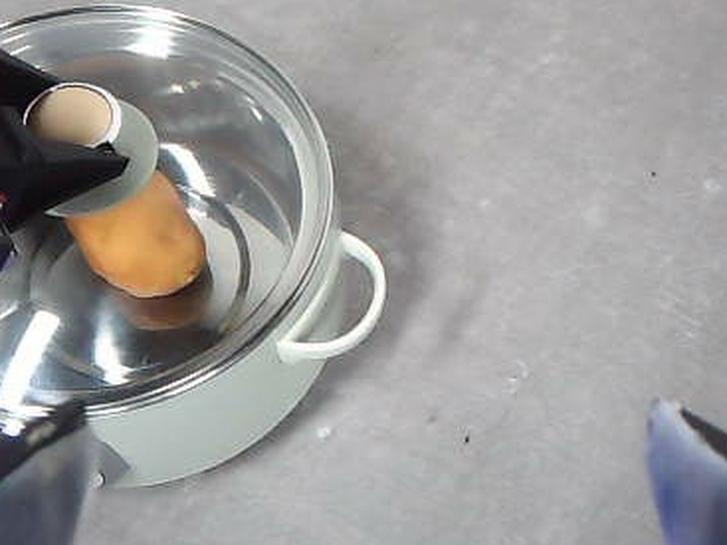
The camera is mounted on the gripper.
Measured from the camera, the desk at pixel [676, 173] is 24.5 inches away.
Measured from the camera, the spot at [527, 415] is 21.4 inches away.
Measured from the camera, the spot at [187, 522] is 20.2 inches away.
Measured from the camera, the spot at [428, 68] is 26.3 inches away.
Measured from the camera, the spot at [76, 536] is 4.4 inches away.
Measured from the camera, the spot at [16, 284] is 21.2 inches away.
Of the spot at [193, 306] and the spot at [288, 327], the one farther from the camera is the spot at [193, 306].
